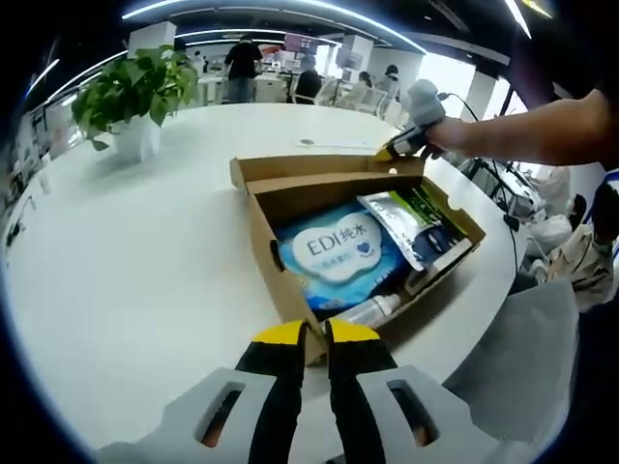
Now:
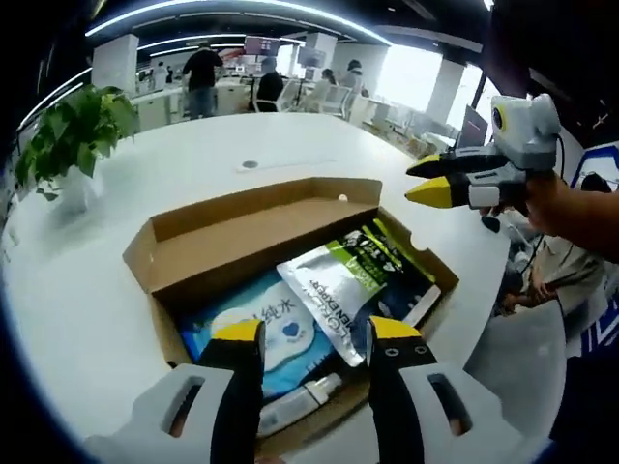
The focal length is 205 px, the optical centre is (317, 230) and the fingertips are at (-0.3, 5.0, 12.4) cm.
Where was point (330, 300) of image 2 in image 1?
[396, 224]
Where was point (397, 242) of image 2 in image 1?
[437, 202]
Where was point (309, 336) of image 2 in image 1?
[377, 255]
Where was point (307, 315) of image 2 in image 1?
[376, 238]
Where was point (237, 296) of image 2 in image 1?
[318, 218]
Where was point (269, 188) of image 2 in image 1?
[331, 155]
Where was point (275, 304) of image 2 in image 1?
[350, 227]
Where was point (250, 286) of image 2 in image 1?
[328, 213]
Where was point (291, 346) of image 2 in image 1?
[363, 260]
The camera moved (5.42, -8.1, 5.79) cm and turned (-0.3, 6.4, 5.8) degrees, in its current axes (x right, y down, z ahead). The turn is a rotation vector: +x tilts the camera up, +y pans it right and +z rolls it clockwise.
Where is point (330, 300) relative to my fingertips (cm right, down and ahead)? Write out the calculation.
Match in image 1: (396, 224)
Lens distortion: small
Corrected for the turn = (396, 224) rotated by (0.3, -6.4, -5.8) degrees = (370, 217)
Shift in y = 217 - 300 = -83 px
Pixels from centre = 217 - 230 = -13 px
Depth = (focal length · move down - pixels from centre · move ahead) / shift = (205 · (-8.1) - (-13) · 5.79) / (-83) = (-1660.5 - (-75.27)) / (-83) = -1585.23 / (-83) = 19.1 cm
Right of the camera ≈ 1.3 cm
Down from the camera ≈ 6.8 cm
From the fingertips = (right, down, depth) - fingertips = (1.3, 6.8, 19.1) - (-0.3, 5.0, 12.4) = (1.6, 1.8, 6.7) cm
Would the fingertips close on that exact spot? no
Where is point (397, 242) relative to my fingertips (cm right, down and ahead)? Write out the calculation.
Match in image 1: (437, 202)
Lens distortion: too large to triangulate
Estimated depth ≈ 26.0 cm
Right of the camera ≈ 10.8 cm
Down from the camera ≈ 1.6 cm
From the fingertips = (right, down, depth) - fingertips = (10.8, 1.6, 26.0) - (-0.3, 5.0, 12.4) = (11.1, -3.4, 13.6) cm
Would the fingertips close on that exact spot? no
